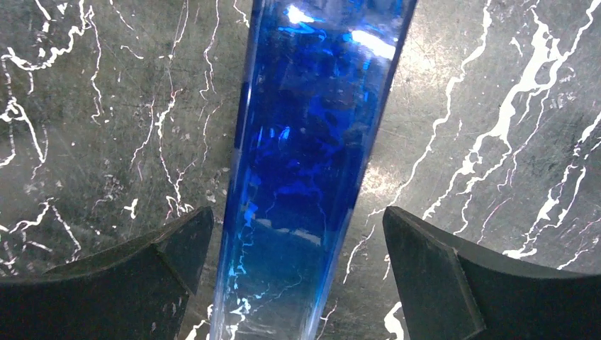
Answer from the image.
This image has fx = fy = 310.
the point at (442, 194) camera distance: 20 cm
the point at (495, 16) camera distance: 16 cm
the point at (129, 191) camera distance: 21 cm
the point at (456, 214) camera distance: 21 cm
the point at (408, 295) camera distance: 12 cm
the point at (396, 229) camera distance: 13 cm
